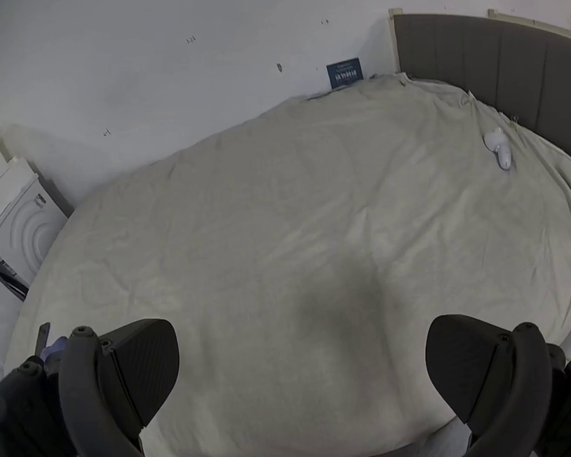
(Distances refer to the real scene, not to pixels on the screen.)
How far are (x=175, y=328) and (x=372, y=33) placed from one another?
4.519 feet

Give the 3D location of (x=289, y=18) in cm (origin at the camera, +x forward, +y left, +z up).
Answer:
(81.6, 0.2, 92.3)

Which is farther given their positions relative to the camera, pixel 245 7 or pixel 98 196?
pixel 98 196

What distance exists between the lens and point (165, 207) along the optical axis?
721 millimetres

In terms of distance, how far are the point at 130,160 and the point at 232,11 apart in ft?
3.052

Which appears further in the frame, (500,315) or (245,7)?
(245,7)

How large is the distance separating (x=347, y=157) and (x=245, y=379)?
1.741 ft

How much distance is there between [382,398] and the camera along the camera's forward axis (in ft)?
0.833

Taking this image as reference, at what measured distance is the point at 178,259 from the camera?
54.0 centimetres

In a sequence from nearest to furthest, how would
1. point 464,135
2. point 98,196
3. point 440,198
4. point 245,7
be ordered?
point 440,198
point 464,135
point 245,7
point 98,196

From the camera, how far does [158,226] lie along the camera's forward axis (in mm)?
656

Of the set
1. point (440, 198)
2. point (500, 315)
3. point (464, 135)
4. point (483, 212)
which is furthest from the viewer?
point (464, 135)

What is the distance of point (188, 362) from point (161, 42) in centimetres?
120.4

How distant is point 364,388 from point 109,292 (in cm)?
63.1

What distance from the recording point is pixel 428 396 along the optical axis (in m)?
0.231

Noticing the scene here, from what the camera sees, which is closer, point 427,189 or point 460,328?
point 460,328

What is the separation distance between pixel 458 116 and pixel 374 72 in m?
0.687

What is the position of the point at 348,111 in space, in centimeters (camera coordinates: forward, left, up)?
(76.6, -21.6, 40.7)

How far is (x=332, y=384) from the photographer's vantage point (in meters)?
0.290

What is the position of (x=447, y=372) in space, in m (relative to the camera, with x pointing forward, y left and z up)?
(0.067, -0.057, -0.055)

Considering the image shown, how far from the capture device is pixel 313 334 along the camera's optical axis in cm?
34.8

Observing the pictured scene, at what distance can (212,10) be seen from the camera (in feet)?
2.432

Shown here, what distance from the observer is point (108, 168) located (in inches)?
45.94
